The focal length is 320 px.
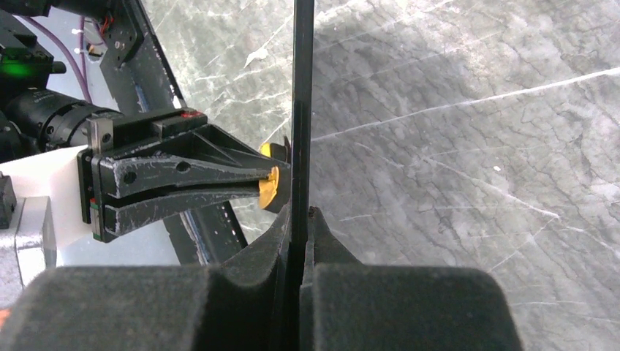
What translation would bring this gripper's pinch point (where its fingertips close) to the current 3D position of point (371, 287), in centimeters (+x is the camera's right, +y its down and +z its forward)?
(1.1, -0.7, -11.7)

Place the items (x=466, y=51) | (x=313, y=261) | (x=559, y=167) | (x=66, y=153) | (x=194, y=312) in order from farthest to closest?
(x=466, y=51)
(x=559, y=167)
(x=66, y=153)
(x=313, y=261)
(x=194, y=312)

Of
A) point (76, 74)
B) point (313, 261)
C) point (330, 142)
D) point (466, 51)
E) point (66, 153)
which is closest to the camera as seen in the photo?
point (313, 261)

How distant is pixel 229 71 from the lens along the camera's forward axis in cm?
34.8

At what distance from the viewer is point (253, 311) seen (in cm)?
4.8

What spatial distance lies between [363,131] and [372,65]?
2.13 inches

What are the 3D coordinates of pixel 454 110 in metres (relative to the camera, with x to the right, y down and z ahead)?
(0.101, -0.046, 0.230)

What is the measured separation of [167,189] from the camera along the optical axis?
0.211 meters

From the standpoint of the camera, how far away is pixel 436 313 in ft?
0.100

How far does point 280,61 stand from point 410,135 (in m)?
0.149

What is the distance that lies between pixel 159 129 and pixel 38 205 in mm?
81

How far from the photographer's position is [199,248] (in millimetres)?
391

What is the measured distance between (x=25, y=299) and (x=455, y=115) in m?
0.244

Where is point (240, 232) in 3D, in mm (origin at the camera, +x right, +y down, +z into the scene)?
(-86, 66, 360)

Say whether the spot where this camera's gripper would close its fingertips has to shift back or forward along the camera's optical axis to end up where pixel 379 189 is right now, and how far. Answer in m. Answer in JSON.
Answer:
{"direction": "forward", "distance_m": 0.116}

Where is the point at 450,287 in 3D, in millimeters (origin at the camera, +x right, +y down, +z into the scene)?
(14, 11, 32)

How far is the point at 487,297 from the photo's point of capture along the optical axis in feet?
0.104

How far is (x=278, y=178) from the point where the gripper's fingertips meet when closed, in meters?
0.076

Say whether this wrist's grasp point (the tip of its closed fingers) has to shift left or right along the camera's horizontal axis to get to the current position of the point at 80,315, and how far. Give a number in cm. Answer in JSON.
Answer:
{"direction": "left", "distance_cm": 1.7}

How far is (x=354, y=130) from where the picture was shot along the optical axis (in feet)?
0.896

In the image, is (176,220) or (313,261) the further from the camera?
(176,220)

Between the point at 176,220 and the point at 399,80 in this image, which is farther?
the point at 176,220

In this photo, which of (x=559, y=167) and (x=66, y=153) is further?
(x=559, y=167)

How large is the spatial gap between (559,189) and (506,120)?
0.055m

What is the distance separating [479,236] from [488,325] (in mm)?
225

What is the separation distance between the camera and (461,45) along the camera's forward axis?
0.224 m

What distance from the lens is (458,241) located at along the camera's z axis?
0.236m
